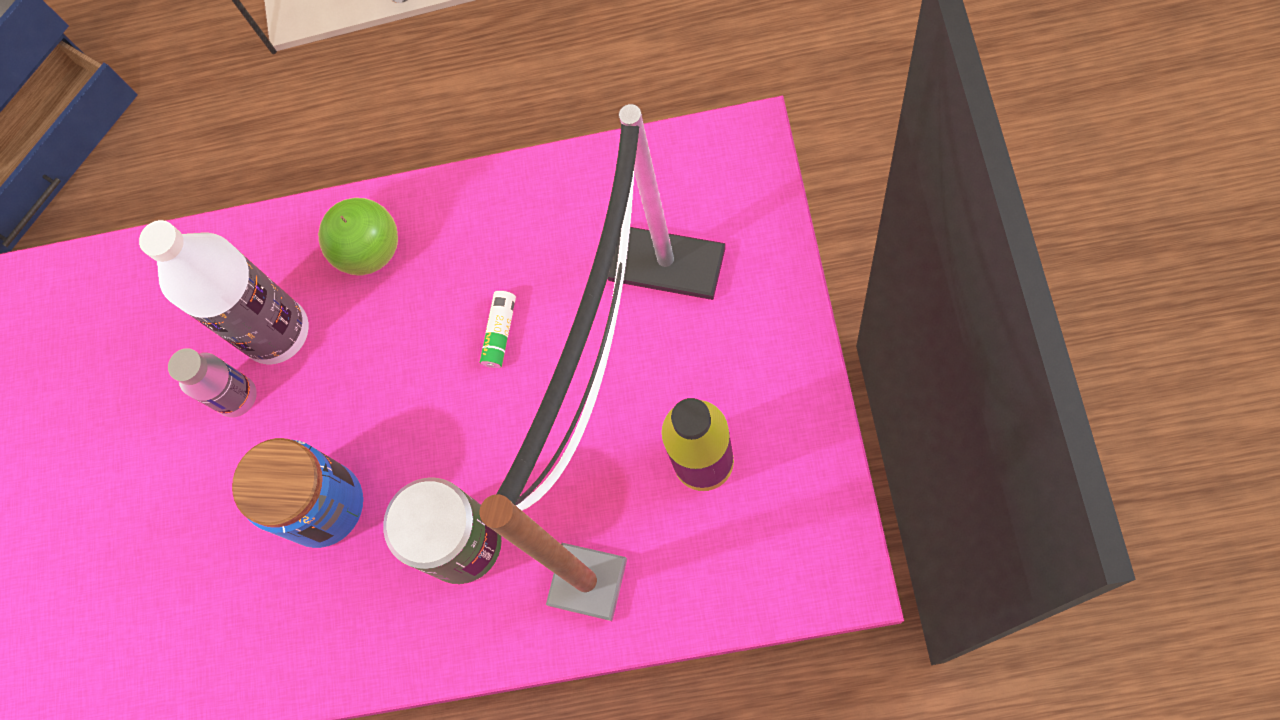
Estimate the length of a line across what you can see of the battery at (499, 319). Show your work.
Physical span ~ 7.2 cm
Endpoints: (490, 367), (505, 292)
Span in pixels = sqrt((505 - 490)**2 + (367 - 292)**2) = 76 px
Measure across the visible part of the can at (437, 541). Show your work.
Physical span ~ 7.1 cm
Endpoints: (423, 571), (463, 491)
Span in pixels = sqrt((463 - 423)**2 + (571 - 491)**2) = 89 px
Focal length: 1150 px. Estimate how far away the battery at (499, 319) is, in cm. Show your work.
Distance = focal length * physical span / span in pixels = 1150 * 7.2 / 76 = 108.9 cm
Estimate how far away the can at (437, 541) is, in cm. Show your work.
Distance = focal length * physical span / span in pixels = 1150 * 7.1 / 89 = 91.7 cm
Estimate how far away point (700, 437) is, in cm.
88.6
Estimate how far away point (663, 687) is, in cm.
181.9
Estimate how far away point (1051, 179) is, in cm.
200.7
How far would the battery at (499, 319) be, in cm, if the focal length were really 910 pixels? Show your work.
Distance = focal length * physical span / span in pixels = 910 * 7.2 / 76 = 86.2 cm
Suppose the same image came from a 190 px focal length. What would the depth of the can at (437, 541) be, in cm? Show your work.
Distance = focal length * physical span / span in pixels = 190 * 7.1 / 89 = 15.2 cm
